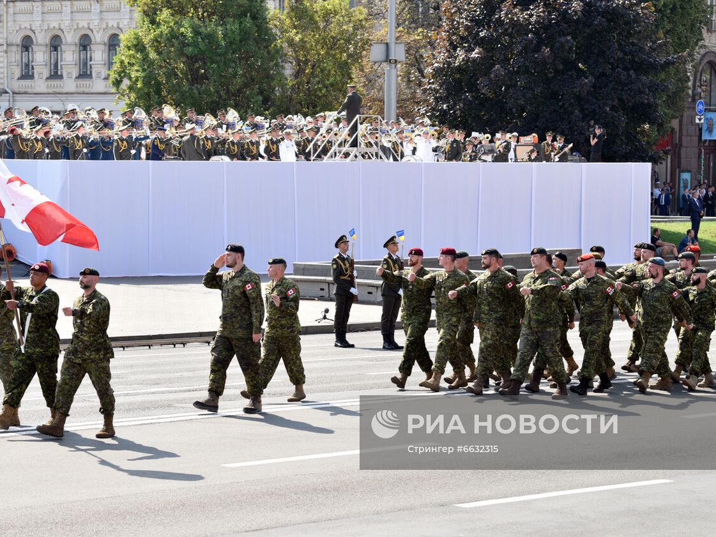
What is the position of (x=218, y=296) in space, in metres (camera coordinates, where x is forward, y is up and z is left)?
(28.46, -0.63, 3.14)

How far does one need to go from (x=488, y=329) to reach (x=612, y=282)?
1.63 m

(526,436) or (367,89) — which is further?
(367,89)

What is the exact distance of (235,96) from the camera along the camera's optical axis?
5682 cm

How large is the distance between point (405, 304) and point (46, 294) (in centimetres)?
493

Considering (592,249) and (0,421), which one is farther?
(592,249)

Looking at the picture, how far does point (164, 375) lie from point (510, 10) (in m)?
31.7

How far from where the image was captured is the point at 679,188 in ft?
227

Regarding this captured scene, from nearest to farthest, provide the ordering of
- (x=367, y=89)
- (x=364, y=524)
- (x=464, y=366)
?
(x=364, y=524), (x=464, y=366), (x=367, y=89)

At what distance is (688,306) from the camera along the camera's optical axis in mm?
15760

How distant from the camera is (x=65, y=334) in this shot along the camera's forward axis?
21522mm

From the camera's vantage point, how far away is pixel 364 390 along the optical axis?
1567cm

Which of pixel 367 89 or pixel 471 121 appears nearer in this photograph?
pixel 471 121

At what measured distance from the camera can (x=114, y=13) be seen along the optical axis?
72.8m

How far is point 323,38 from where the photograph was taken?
59.1m

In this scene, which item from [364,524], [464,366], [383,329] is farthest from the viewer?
[383,329]

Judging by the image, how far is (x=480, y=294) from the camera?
50.2 feet

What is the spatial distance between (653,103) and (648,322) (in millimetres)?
32654

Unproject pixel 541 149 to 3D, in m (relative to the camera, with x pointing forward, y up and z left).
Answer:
(39.52, 3.72, -5.74)

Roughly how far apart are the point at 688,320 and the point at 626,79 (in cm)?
3190

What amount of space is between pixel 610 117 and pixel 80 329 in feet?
118

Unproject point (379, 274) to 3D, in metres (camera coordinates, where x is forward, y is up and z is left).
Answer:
(15.81, -0.07, -0.26)

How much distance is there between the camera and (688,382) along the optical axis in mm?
15846
